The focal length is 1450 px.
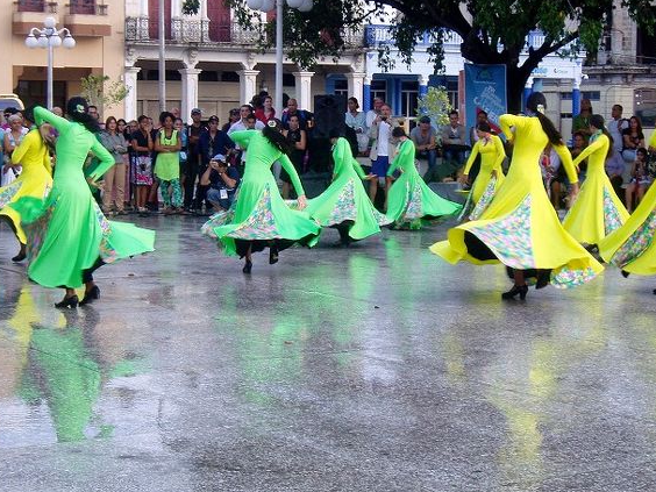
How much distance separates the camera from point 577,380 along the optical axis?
318 inches

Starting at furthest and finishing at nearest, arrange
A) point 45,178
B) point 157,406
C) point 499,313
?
point 45,178 → point 499,313 → point 157,406

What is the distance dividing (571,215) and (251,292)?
4370 mm

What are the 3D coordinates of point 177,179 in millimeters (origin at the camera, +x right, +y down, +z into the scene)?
(-2269, -999, 21857)

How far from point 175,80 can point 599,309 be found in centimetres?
4371

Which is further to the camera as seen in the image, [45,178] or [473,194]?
[473,194]

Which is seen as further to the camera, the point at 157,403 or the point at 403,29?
the point at 403,29

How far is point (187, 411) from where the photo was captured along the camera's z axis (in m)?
7.18

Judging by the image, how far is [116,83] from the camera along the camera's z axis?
48.6 metres

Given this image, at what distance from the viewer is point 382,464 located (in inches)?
243

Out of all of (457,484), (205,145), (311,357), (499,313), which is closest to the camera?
(457,484)

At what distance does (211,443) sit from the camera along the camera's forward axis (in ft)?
21.4

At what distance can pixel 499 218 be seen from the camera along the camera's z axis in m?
11.3

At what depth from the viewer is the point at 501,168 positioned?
1899 centimetres

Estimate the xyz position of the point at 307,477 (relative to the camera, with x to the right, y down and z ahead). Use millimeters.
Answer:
(-84, 951, 5953)

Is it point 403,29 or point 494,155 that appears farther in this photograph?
point 403,29

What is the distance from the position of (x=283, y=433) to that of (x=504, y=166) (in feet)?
47.2

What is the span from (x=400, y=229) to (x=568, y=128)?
125 ft

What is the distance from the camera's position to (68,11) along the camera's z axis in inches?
1873

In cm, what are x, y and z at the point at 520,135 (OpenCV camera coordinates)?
(152, -87, 1142)

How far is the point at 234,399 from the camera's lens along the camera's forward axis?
747cm

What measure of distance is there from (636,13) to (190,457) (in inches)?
669

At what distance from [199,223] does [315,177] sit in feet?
8.74
